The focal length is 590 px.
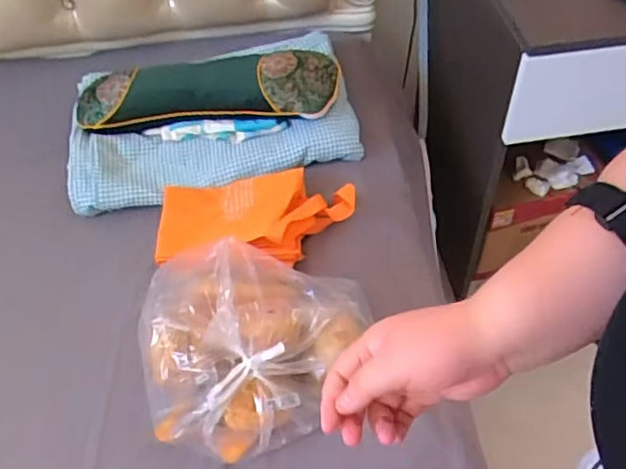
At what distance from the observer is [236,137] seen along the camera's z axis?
3.250ft

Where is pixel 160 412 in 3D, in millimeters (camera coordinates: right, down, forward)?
(-180, 212, 726)

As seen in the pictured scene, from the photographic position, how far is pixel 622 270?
34.0 centimetres

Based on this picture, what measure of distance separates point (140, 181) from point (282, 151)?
0.23 meters

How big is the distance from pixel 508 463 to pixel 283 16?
1004 mm

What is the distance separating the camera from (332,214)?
2.892 ft

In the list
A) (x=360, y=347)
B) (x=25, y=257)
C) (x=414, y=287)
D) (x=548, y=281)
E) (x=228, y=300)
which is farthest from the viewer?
(x=25, y=257)

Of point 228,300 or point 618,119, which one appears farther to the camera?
point 618,119

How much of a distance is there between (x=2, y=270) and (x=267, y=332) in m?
0.63

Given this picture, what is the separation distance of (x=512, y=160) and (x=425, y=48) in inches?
13.69

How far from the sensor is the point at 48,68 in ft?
3.83

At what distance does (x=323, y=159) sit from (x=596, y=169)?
71.4 centimetres

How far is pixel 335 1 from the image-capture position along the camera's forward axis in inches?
45.39

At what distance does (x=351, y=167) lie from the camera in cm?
100.6

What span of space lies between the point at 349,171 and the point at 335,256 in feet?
0.60

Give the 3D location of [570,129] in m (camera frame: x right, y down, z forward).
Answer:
(0.450, -0.183, 0.995)

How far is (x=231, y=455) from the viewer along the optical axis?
2.287ft

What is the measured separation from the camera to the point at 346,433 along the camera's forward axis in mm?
376

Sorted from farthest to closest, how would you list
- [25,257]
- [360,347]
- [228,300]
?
[25,257] > [228,300] > [360,347]

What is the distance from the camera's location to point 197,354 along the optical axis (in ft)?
2.27

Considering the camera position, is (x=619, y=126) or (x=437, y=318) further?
(x=619, y=126)

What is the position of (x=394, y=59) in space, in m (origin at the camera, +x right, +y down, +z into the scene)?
(0.189, -0.402, 1.328)

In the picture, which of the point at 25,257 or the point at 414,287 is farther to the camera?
the point at 25,257
